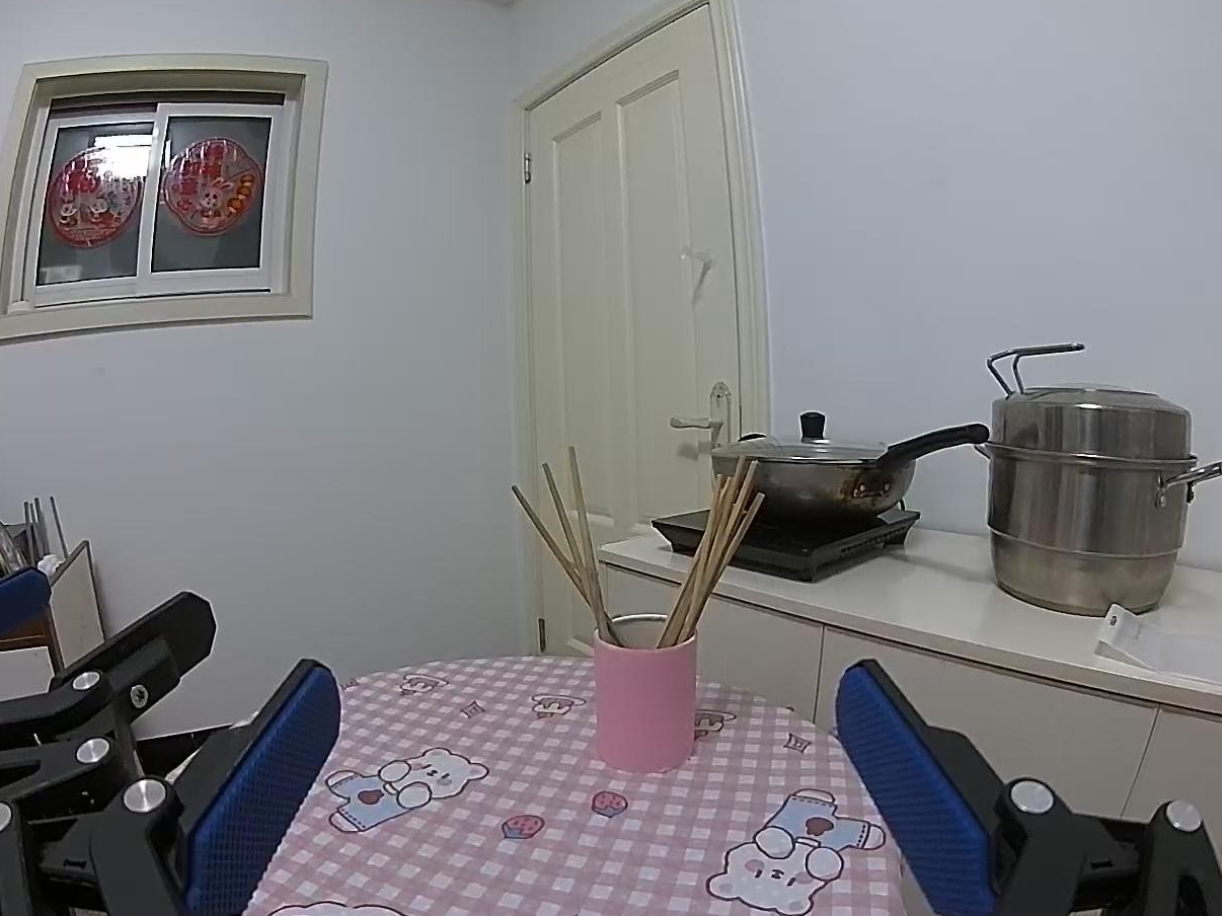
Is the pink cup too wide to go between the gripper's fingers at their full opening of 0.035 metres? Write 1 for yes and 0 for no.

1

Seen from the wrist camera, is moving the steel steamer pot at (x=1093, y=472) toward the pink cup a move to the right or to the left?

left

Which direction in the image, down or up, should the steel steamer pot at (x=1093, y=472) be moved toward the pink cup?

down

